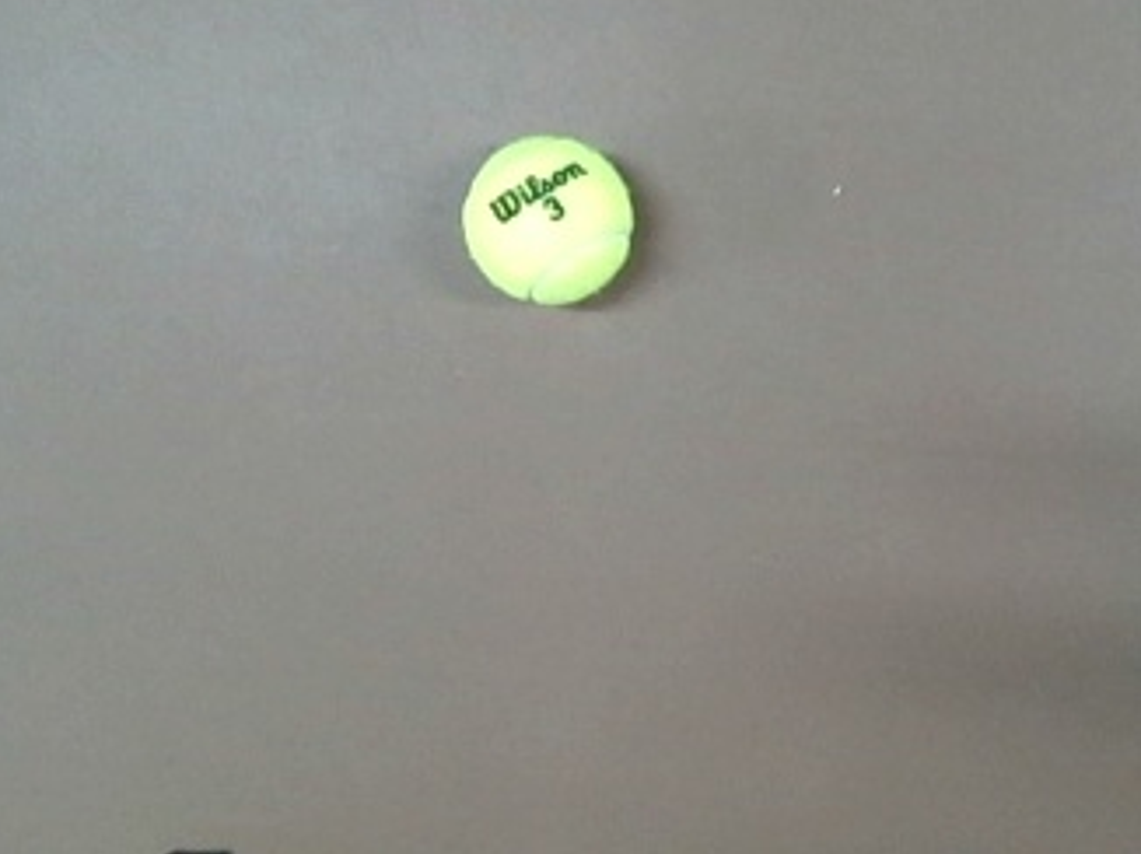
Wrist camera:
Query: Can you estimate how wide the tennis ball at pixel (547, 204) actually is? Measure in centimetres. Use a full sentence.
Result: A gripper closing on the tennis ball at pixel (547, 204) needs an opening of about 6.7 cm.
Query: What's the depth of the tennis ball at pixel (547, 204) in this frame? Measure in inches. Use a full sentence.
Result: The tennis ball at pixel (547, 204) lies at roughly 21.1 in from the camera.
